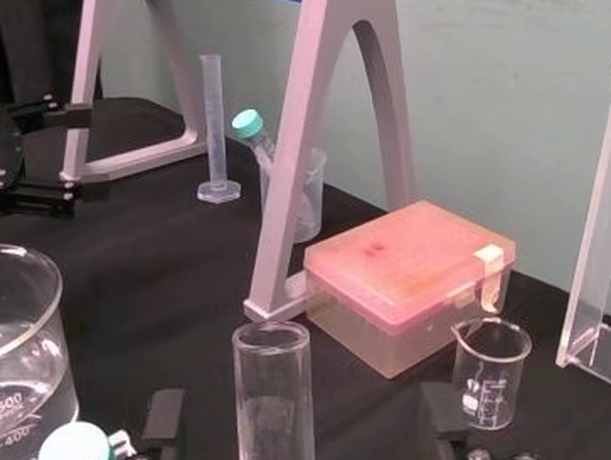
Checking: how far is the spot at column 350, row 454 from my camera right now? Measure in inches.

I'd say 14 in.

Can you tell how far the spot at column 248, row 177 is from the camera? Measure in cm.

I'd estimate 65 cm.

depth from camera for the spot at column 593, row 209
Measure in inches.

Estimated at 15 in.

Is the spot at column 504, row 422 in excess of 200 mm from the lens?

yes

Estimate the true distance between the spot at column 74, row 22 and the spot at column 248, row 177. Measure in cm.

It comes to 47 cm.

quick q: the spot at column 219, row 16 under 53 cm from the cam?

no

